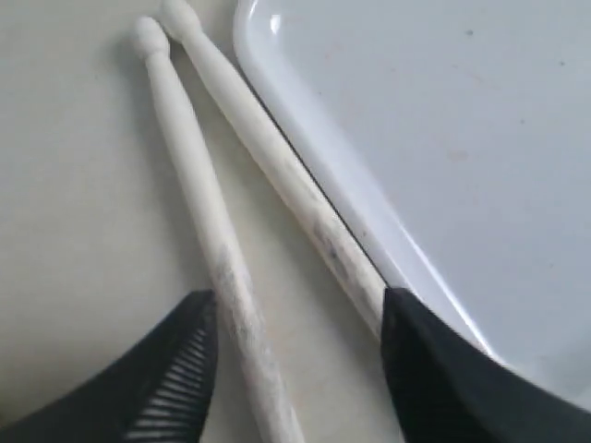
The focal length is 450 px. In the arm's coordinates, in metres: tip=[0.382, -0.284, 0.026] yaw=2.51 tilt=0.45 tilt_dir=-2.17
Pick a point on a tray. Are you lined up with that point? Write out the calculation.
Tray: pixel (443, 121)
Where the gripper would land: (300, 299)
Error right in the picture ≈ 0.054 m
Error up in the picture ≈ 0.067 m
Picture right, in the arm's axes = (cos(yaw), sin(yaw)) = (cos(2.51), sin(2.51)) = (-0.807, 0.590)
Picture up, in the arm's axes = (-sin(yaw), cos(yaw)) = (-0.590, -0.807)
Move = error right × picture right + error up × picture up = 0.054 × (-0.807, 0.590) + 0.067 × (-0.590, -0.807) = (-0.083, -0.022) m
Goal = tip + move = (0.382, -0.284) + (-0.083, -0.022) = (0.299, -0.306) m
Length of the move = √((-0.083)² + (-0.022)²) = 0.086 m
Lined up (within 0.02 m)? 0.086 ≥ 0.02, so no
